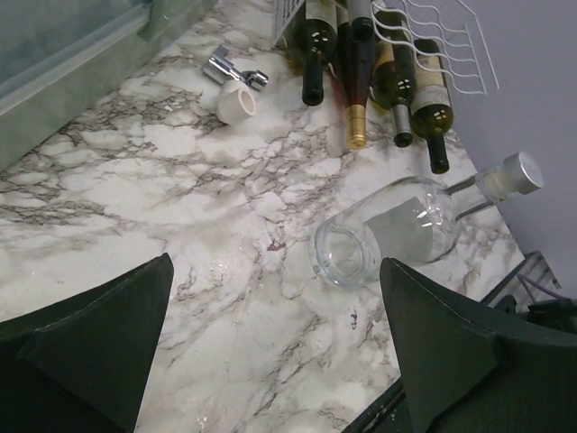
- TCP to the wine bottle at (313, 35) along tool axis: 44 cm
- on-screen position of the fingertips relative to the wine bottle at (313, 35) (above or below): below
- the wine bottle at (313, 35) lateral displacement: right 4 cm
